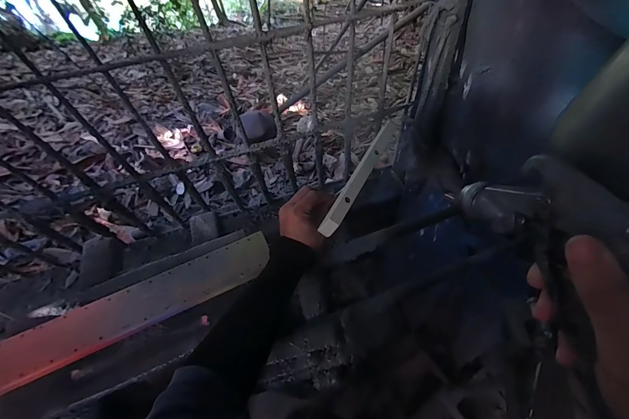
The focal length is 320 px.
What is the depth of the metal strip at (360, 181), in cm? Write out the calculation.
Edge pixels: (395, 118), (323, 235)
True span ≈ 17.9 cm
Span in pixels = √((395 - 323)² + (235 - 118)²) = 137 px
Depth = focal length × true span / span in pixels = 320 × 17.9 / 137 = 41.8 cm
